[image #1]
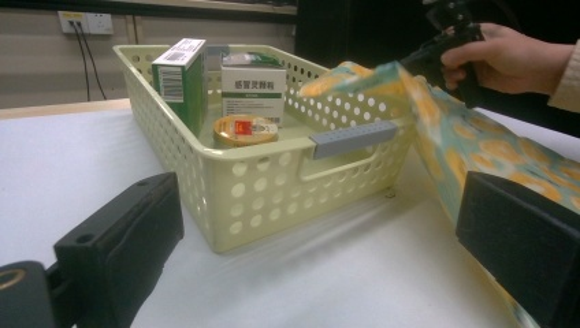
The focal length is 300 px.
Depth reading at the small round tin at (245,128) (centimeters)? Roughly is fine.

32 cm

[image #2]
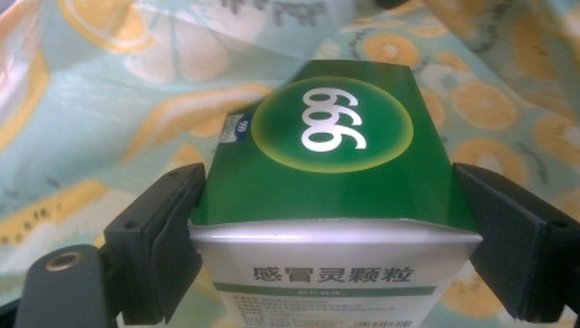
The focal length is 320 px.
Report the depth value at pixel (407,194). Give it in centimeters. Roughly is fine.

8 cm

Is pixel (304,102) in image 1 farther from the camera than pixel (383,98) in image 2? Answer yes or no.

yes

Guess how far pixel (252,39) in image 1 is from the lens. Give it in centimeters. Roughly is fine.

168 cm

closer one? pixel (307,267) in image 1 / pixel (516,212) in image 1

pixel (516,212) in image 1

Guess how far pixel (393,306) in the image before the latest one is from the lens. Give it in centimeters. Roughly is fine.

18 cm

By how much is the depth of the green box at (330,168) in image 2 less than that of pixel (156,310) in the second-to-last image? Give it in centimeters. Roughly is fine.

8 cm

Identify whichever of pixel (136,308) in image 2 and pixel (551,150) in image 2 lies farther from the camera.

pixel (551,150) in image 2

